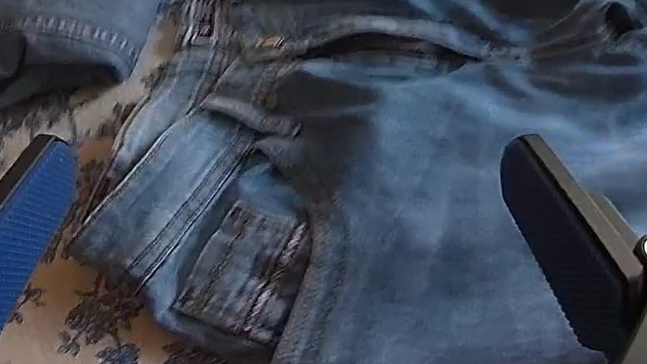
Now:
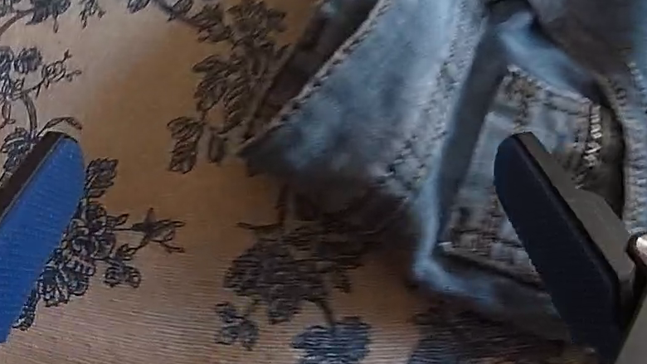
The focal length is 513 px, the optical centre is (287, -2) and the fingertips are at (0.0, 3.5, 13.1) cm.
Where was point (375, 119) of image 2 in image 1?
[130, 233]
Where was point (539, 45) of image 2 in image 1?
[274, 183]
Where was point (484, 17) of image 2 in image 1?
[236, 168]
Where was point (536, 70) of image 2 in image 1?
[258, 203]
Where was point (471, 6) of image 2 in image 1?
[227, 161]
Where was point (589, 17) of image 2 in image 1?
[318, 161]
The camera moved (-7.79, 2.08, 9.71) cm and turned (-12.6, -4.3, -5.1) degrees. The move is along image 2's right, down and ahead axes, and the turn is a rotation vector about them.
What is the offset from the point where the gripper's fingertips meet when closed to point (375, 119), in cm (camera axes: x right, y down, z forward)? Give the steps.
In image 1: (130, 233)
Lens distortion: too large to triangulate
Estimated depth ≈ 11.8 cm
Right of the camera = (x - centre x) * depth / focal length = (375 - 287) * 11.8 / 513 = 2.0 cm
Down from the camera = (y - centre y) * depth / focal length = (119 - (-2)) * 11.8 / 513 = 2.8 cm
From the fingertips = (right, down, depth) - fingertips = (2.0, 2.8, 11.8) - (0.0, 3.5, 13.1) = (2.0, -0.7, -1.3) cm
Between the fingers? maybe
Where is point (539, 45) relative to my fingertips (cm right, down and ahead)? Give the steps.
In image 1: (274, 183)
Lens distortion: too large to triangulate
Estimated depth ≈ 14.9 cm
Right of the camera ≈ 8.0 cm
Down from the camera ≈ 1.5 cm
From the fingertips = (right, down, depth) - fingertips = (8.0, 1.5, 14.9) - (0.0, 3.5, 13.1) = (8.0, -2.0, 1.8) cm
Between the fingers? no
